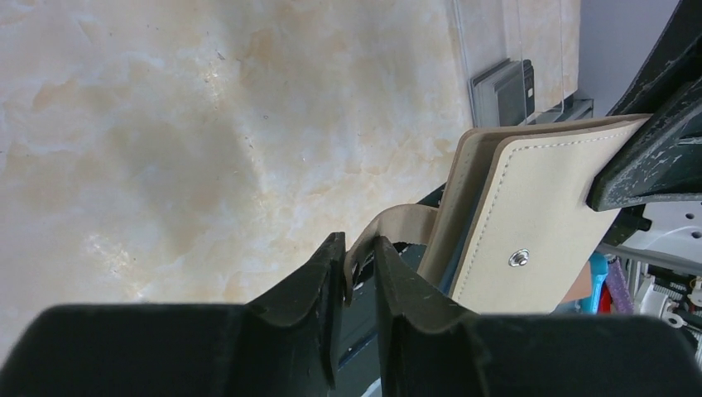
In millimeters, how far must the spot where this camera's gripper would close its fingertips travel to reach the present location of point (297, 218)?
138

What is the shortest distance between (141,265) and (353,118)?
0.184 metres

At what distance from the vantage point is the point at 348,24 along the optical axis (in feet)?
0.905

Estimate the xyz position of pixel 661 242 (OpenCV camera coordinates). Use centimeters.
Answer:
(31.2, 4.5, 36.3)

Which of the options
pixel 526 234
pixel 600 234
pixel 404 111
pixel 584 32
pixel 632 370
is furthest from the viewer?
pixel 584 32

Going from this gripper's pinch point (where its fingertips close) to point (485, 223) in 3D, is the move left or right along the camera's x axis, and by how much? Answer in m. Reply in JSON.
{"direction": "right", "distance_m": 0.043}

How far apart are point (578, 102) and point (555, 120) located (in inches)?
4.47

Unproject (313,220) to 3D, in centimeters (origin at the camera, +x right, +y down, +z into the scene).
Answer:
(-3.5, 1.8, 28.9)

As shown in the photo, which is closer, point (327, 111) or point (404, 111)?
point (327, 111)

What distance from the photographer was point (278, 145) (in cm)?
25.6

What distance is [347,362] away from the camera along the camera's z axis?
0.339 m

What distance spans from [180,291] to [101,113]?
0.115 meters

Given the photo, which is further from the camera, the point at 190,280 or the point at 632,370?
the point at 190,280

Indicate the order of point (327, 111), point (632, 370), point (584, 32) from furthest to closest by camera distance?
1. point (584, 32)
2. point (327, 111)
3. point (632, 370)

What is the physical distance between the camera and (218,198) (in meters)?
0.235

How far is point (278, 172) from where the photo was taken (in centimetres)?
26.0

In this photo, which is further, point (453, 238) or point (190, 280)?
point (190, 280)

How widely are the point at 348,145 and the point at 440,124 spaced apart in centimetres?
12.6

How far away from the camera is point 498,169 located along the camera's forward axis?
10.8 cm

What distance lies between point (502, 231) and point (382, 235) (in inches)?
1.80

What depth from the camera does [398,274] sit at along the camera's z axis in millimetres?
99

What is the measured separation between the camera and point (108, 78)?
0.184 metres

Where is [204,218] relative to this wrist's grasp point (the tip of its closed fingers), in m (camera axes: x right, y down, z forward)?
(-0.099, -0.006, 0.081)

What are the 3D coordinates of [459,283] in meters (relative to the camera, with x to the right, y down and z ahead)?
(0.039, 0.032, 0.136)

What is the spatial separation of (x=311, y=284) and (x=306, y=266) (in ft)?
0.053

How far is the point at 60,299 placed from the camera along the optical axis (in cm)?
18.9

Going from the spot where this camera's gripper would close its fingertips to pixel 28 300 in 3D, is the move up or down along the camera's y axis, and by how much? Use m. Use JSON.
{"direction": "down", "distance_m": 0.033}
